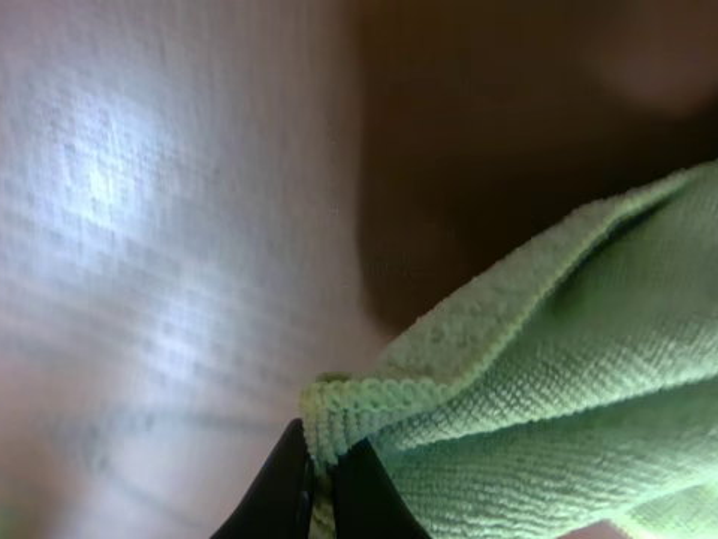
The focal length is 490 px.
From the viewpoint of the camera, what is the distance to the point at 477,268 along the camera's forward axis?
0.142m

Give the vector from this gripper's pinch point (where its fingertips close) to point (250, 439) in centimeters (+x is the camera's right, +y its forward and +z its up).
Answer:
(-2.9, 7.2, -2.5)

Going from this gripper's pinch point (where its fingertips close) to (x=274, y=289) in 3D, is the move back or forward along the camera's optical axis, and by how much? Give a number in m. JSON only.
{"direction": "forward", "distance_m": 0.044}

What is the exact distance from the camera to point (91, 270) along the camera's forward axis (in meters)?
0.129

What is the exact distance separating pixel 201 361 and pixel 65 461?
7.0 cm

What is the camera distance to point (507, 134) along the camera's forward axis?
12.4 centimetres

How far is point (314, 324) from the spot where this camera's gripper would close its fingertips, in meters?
0.054

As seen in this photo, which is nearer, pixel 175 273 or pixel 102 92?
pixel 102 92

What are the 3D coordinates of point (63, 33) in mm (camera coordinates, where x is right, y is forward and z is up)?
(-65, 101, 52)

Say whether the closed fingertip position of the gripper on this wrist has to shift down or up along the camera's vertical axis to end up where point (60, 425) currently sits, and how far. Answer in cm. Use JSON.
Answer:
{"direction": "down", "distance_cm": 1.9}

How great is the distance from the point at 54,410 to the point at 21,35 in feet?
0.376

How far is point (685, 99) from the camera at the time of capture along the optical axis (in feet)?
0.411

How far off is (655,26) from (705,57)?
0.016 m

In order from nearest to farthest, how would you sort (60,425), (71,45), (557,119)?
(71,45) → (557,119) → (60,425)

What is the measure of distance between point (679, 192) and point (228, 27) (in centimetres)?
11.4

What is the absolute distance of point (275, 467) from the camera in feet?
0.231

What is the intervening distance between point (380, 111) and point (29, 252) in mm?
100

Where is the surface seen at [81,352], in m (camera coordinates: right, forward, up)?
(-0.085, 0.142, -0.026)

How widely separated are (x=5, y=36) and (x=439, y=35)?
0.315 ft

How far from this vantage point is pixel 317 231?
0.131 metres

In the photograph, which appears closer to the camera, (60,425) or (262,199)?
(262,199)

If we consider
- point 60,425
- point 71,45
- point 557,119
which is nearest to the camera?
point 71,45

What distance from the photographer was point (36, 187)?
0.116 meters

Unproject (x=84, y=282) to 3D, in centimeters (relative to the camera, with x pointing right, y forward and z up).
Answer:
(-7.7, 13.0, -0.4)

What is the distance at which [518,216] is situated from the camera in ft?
0.445

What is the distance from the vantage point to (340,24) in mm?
107

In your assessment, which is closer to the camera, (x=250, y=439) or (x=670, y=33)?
(x=670, y=33)
